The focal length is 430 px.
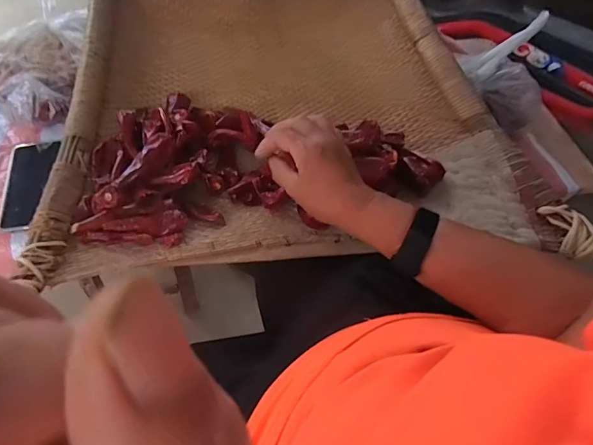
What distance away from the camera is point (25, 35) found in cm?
66.1

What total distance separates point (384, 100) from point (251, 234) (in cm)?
38.1

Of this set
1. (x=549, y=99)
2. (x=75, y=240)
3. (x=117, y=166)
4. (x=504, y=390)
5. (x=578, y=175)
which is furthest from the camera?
(x=549, y=99)

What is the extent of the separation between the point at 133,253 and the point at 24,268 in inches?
4.30

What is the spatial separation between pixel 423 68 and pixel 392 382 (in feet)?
1.98

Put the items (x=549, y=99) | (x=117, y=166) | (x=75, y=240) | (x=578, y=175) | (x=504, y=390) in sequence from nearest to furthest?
(x=504, y=390), (x=75, y=240), (x=117, y=166), (x=578, y=175), (x=549, y=99)

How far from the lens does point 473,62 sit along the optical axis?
778mm

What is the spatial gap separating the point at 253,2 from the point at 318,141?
50.2cm

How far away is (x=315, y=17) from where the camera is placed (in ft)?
2.78

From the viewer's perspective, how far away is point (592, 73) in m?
1.24

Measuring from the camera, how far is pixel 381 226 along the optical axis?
41.7cm

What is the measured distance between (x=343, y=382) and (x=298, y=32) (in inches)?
28.14

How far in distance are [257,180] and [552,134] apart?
1.736ft

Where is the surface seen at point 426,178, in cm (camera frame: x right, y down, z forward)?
(17.3, -6.0, 60.1)

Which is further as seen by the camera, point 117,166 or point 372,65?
point 372,65

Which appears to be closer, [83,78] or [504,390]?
[504,390]

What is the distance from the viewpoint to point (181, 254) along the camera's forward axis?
481mm

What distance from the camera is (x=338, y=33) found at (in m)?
0.83

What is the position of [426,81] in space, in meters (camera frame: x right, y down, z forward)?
(0.212, -0.233, 0.731)

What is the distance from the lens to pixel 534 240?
1.853 ft

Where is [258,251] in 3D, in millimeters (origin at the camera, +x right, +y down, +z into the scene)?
(-47, 35, 509)

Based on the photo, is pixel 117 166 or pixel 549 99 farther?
pixel 549 99

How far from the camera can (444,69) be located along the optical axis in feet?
2.34
